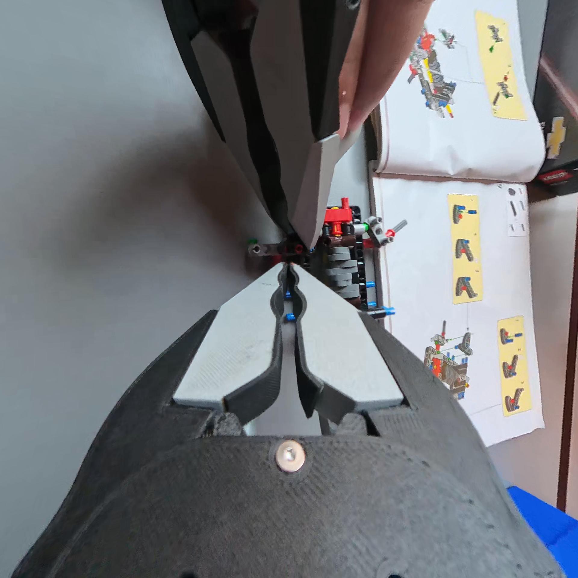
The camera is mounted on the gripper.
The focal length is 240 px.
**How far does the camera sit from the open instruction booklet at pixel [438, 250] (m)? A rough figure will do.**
0.22 meters

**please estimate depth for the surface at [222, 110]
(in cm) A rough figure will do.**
12 centimeters

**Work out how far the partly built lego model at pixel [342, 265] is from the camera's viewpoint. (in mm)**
163 millimeters

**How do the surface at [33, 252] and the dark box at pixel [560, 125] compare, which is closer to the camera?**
the surface at [33, 252]

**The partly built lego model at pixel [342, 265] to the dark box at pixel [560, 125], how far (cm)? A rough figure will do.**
28 centimeters

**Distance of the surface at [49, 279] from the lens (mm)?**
133 millimeters

